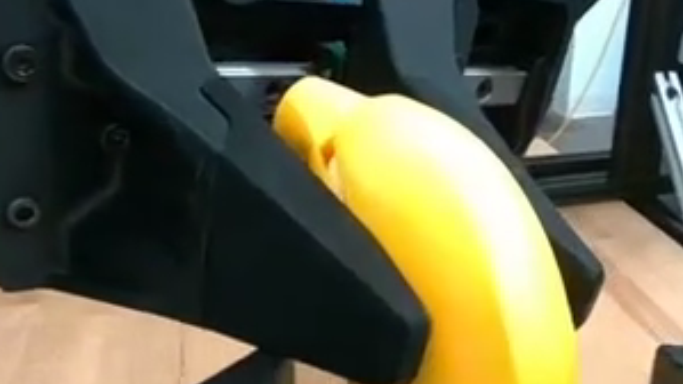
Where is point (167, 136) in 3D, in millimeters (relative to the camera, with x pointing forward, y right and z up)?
(105, -24, 7)

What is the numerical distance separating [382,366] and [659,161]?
592 mm

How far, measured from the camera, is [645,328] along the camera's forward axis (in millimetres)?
451

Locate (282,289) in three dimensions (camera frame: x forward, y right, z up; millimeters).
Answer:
(98, -8, -13)

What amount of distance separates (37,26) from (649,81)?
0.57 metres

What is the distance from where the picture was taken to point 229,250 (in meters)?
0.10

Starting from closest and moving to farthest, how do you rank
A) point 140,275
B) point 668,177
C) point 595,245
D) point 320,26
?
point 140,275, point 320,26, point 595,245, point 668,177

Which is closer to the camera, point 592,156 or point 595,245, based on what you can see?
point 595,245

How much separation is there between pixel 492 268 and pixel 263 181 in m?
0.03

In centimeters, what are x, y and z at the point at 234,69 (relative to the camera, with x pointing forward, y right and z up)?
(15.3, -2.1, 2.4)

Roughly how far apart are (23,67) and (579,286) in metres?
0.09

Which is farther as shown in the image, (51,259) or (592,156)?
(592,156)

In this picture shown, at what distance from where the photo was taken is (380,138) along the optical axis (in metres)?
0.10

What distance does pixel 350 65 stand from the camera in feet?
0.51

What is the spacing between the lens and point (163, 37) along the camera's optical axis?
0.362 feet

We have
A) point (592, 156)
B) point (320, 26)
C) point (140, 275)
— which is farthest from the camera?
point (592, 156)

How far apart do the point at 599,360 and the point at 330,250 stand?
0.38 metres

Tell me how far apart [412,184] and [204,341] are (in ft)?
1.28

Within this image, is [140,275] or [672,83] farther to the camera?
[672,83]

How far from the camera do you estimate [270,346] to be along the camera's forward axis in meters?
0.10

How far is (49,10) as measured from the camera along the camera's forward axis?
0.359 ft

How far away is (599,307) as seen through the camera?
0.48 metres

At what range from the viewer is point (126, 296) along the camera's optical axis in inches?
4.84
